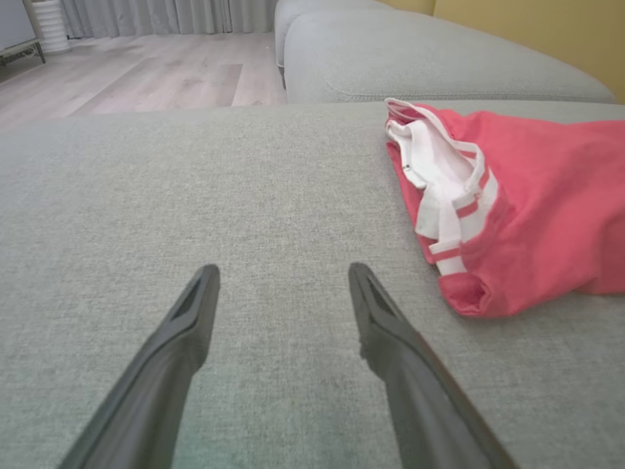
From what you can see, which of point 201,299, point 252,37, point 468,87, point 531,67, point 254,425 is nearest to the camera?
point 201,299

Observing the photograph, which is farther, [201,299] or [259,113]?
[259,113]

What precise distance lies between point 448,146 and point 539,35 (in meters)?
0.928

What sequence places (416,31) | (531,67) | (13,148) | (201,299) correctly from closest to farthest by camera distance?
(201,299) < (13,148) < (531,67) < (416,31)

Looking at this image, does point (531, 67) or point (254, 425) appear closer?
point (254, 425)

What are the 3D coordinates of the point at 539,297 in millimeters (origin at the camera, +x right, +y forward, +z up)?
(94, 141, -26)

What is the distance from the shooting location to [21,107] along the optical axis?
4.678 feet

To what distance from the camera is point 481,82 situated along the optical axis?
0.570 m

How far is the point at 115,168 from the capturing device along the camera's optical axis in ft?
0.759

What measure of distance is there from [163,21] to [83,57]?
103.8cm

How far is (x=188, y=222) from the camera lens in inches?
7.20

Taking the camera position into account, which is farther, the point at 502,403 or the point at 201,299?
the point at 502,403

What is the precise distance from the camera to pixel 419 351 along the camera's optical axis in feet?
0.250

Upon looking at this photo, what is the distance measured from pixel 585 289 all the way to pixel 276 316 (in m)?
0.143

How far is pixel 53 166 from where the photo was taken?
9.42 inches

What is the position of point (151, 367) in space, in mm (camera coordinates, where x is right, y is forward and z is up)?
(-34, 65, -28)

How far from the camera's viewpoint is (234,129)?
292 mm

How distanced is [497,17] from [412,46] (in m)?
0.559

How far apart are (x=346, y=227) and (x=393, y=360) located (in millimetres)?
109

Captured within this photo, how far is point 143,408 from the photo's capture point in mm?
57

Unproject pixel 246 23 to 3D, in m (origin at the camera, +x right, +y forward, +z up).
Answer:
(-0.621, 3.088, 1.992)

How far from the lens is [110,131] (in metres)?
0.297

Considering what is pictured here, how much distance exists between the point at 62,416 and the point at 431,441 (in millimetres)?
125
